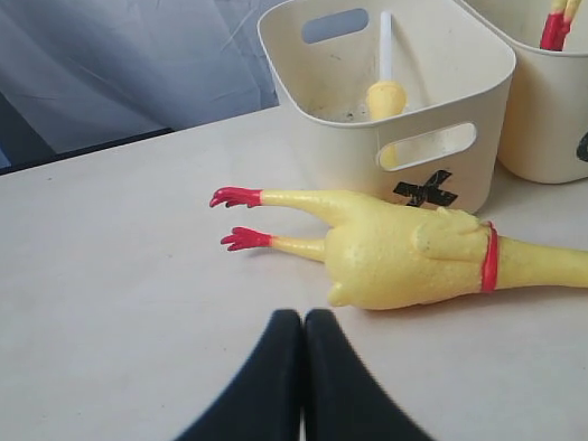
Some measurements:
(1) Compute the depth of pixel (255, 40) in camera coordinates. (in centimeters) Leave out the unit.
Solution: 78.5
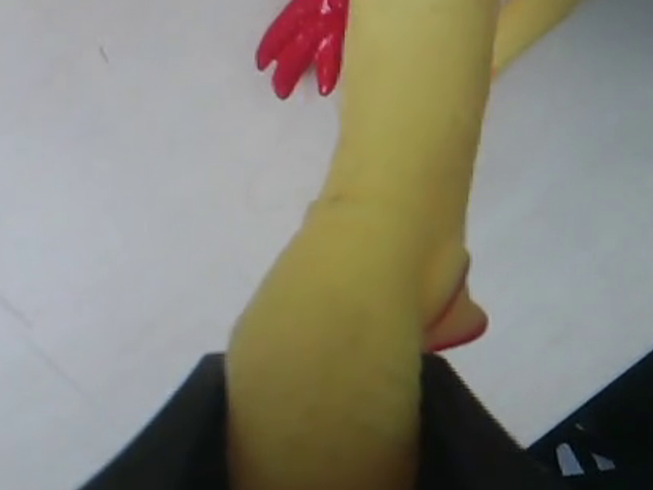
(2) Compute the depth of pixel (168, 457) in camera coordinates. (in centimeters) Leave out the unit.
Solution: 8.6
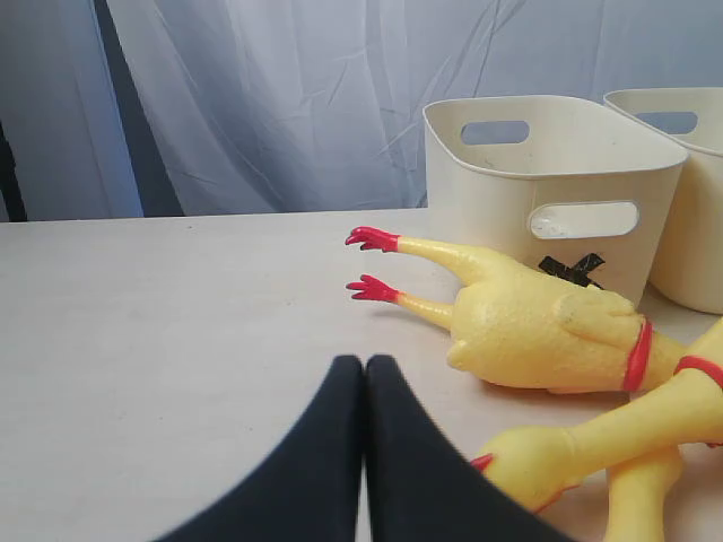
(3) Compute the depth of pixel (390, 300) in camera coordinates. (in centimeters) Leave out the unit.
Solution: 46.7
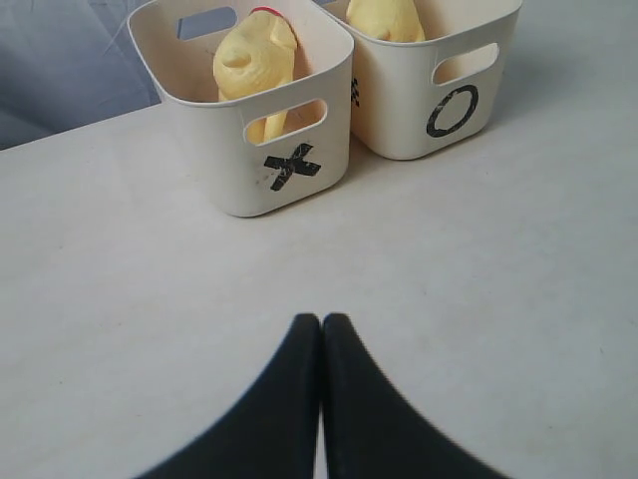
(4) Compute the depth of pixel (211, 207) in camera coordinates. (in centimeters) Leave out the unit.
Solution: 51.5
